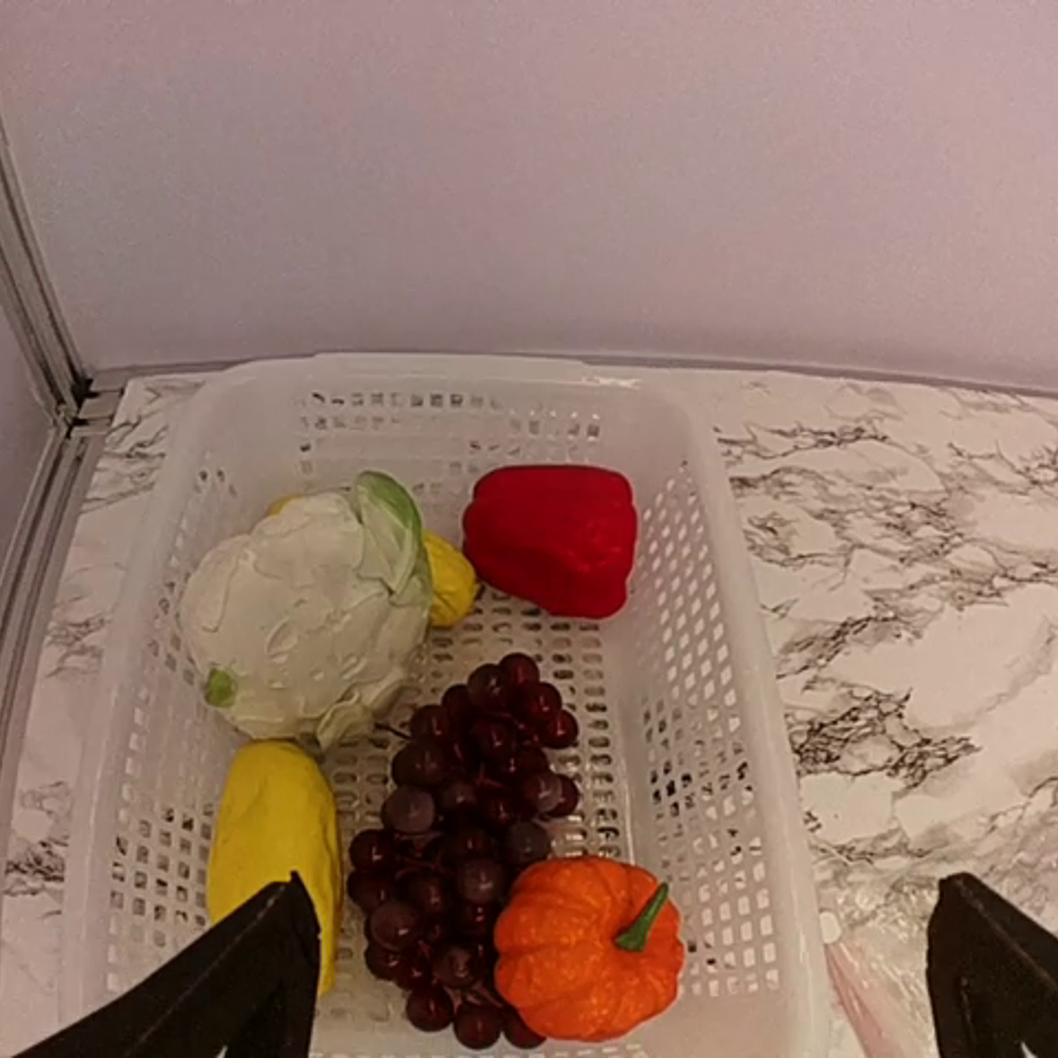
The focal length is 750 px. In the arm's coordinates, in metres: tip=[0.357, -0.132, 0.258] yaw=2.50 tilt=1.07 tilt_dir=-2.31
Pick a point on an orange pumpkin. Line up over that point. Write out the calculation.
Orange pumpkin: at (585, 948)
Where the gripper would land: (535, 982)
Gap right in the image ≈ 0.018 m
Gap up in the image ≈ 0.013 m
Image right, in the arm's axes = (cos(yaw), sin(yaw)) = (cos(2.50), sin(2.50)) = (-0.801, 0.598)
Image up, in the arm's axes = (-sin(yaw), cos(yaw)) = (-0.598, -0.801)
Move = gap right × image right + gap up × image up = 0.018 × (-0.801, 0.598) + 0.013 × (-0.598, -0.801) = (-0.022, 0.000) m
Goal = tip + move = (0.357, -0.132) + (-0.022, 0.000) = (0.335, -0.132) m
Length of the move = √((-0.022)² + 0.000²) = 0.022 m
Lined up to begin with (within 0.02 m)? 0.022 ≥ 0.02, so no
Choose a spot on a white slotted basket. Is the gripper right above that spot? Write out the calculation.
White slotted basket: at (743, 728)
Where the gripper would land: (535, 982)
Gap right in the image ≈ 0.076 m
Gap up in the image ≈ 0.097 m
Image right, in the arm's axes = (cos(yaw), sin(yaw)) = (cos(2.50), sin(2.50)) = (-0.801, 0.598)
Image up, in the arm's axes = (-sin(yaw), cos(yaw)) = (-0.598, -0.801)
Move = gap right × image right + gap up × image up = 0.076 × (-0.801, 0.598) + 0.097 × (-0.598, -0.801) = (-0.119, -0.032) m
Goal = tip + move = (0.357, -0.132) + (-0.119, -0.032) = (0.238, -0.164) m
Length of the move = √((-0.119)² + (-0.032)²) = 0.123 m
Lined up (within 0.02 m)? 0.123 ≥ 0.02, so no
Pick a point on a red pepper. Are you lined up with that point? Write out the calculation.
Red pepper: at (552, 536)
Where the gripper would land: (535, 982)
Gap right in the image ≈ 0.000 m
Gap up in the image ≈ 0.206 m
Image right, in the arm's axes = (cos(yaw), sin(yaw)) = (cos(2.50), sin(2.50)) = (-0.801, 0.598)
Image up, in the arm's axes = (-sin(yaw), cos(yaw)) = (-0.598, -0.801)
Move = gap right × image right + gap up × image up = 0.000 × (-0.801, 0.598) + 0.206 × (-0.598, -0.801) = (-0.123, -0.165) m
Goal = tip + move = (0.357, -0.132) + (-0.123, -0.165) = (0.234, -0.297) m
Length of the move = √((-0.123)² + (-0.165)²) = 0.206 m
Lined up (within 0.02 m)? 0.206 ≥ 0.02, so no
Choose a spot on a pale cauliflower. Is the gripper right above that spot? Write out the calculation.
Pale cauliflower: at (305, 611)
Where the gripper would land: (535, 982)
Gap right in the image ≈ -0.098 m
Gap up in the image ≈ 0.130 m
Image right, in the arm's axes = (cos(yaw), sin(yaw)) = (cos(2.50), sin(2.50)) = (-0.801, 0.598)
Image up, in the arm's axes = (-sin(yaw), cos(yaw)) = (-0.598, -0.801)
Move = gap right × image right + gap up × image up = -0.098 × (-0.801, 0.598) + 0.130 × (-0.598, -0.801) = (0.001, -0.163) m
Goal = tip + move = (0.357, -0.132) + (0.001, -0.163) = (0.358, -0.295) m
Length of the move = √(0.001² + (-0.163)²) = 0.163 m
Lined up (within 0.02 m)? 0.163 ≥ 0.02, so no
